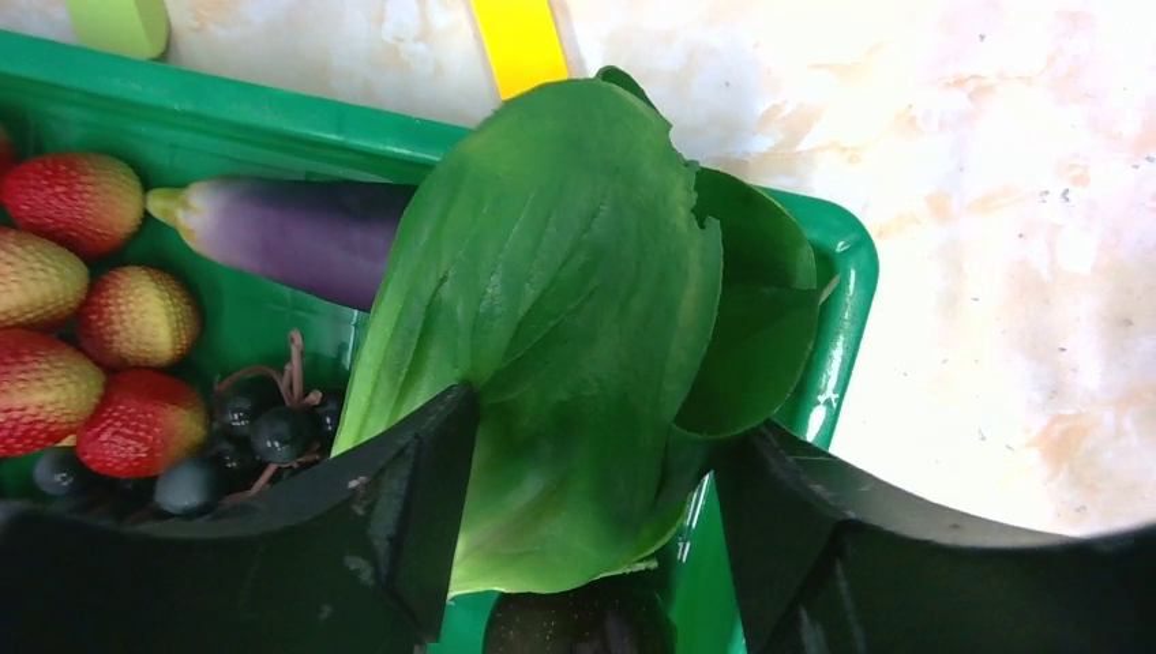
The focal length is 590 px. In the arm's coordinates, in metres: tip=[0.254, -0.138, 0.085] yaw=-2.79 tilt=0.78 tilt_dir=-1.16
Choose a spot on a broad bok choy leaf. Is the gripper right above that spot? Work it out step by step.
Broad bok choy leaf: pixel (573, 273)
Going straight down, the gripper lands at: (587, 403)
Error right in the picture ≈ -0.001 m
Error up in the picture ≈ 0.032 m
Picture right, in the arm's axes = (cos(yaw), sin(yaw)) = (cos(-2.79), sin(-2.79)) = (-0.939, -0.344)
Picture up, in the arm's axes = (-sin(yaw), cos(yaw)) = (0.344, -0.939)
Move = error right · picture right + error up · picture up = -0.001 · (-0.939, -0.344) + 0.032 · (0.344, -0.939) = (0.012, -0.030) m
Target = tip + move = (0.254, -0.138) + (0.012, -0.030) = (0.266, -0.168) m
Length of the move = √(0.012² + (-0.030)²) = 0.032 m
Lined up (within 0.02 m)? 0.032 ≥ 0.02, so no
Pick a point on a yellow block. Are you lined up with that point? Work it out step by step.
Yellow block: pixel (518, 42)
Going straight down, the gripper lands at: (587, 403)
Error right in the picture ≈ -0.027 m
Error up in the picture ≈ 0.109 m
Picture right, in the arm's axes = (cos(yaw), sin(yaw)) = (cos(-2.79), sin(-2.79)) = (-0.939, -0.344)
Picture up, in the arm's axes = (-sin(yaw), cos(yaw)) = (0.344, -0.939)
Move = error right · picture right + error up · picture up = -0.027 · (-0.939, -0.344) + 0.109 · (0.344, -0.939) = (0.063, -0.093) m
Target = tip + move = (0.254, -0.138) + (0.063, -0.093) = (0.317, -0.231) m
Length of the move = √(0.063² + (-0.093)²) = 0.112 m
Lined up (within 0.02 m)? 0.112 ≥ 0.02, so no
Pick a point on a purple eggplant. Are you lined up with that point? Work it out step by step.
Purple eggplant: pixel (286, 232)
Going straight down, the gripper lands at: (587, 403)
Error right in the picture ≈ -0.096 m
Error up in the picture ≈ 0.045 m
Picture right, in the arm's axes = (cos(yaw), sin(yaw)) = (cos(-2.79), sin(-2.79)) = (-0.939, -0.344)
Picture up, in the arm's axes = (-sin(yaw), cos(yaw)) = (0.344, -0.939)
Move = error right · picture right + error up · picture up = -0.096 · (-0.939, -0.344) + 0.045 · (0.344, -0.939) = (0.106, -0.009) m
Target = tip + move = (0.254, -0.138) + (0.106, -0.009) = (0.360, -0.147) m
Length of the move = √(0.106² + (-0.009)²) = 0.106 m
Lined up (within 0.02 m)? 0.106 ≥ 0.02, so no
